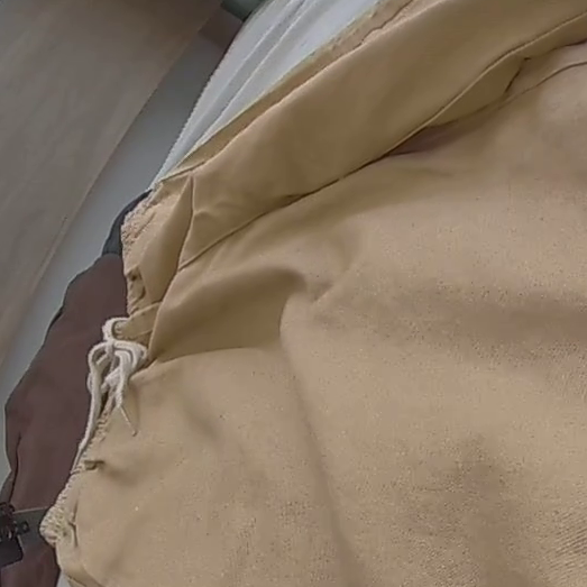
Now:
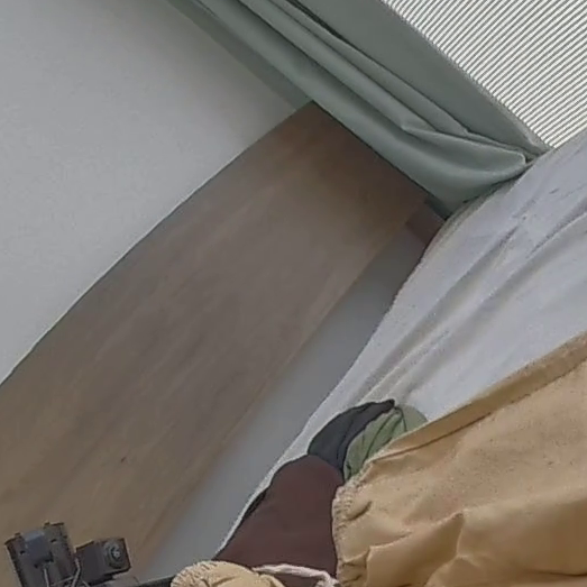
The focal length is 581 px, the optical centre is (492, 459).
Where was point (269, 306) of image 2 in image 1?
[61, 137]
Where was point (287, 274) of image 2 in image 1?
[76, 100]
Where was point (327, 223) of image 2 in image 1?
[114, 41]
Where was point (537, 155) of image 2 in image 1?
out of view
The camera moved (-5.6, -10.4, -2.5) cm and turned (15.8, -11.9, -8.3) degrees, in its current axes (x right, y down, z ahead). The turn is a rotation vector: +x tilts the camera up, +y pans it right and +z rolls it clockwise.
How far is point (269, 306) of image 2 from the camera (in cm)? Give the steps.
Match in image 1: (61, 137)
Lens distortion: too large to triangulate
Estimated depth ≈ 114.4 cm
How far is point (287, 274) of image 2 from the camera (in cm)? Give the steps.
Match in image 1: (76, 100)
Lens distortion: too large to triangulate
Estimated depth ≈ 118.3 cm
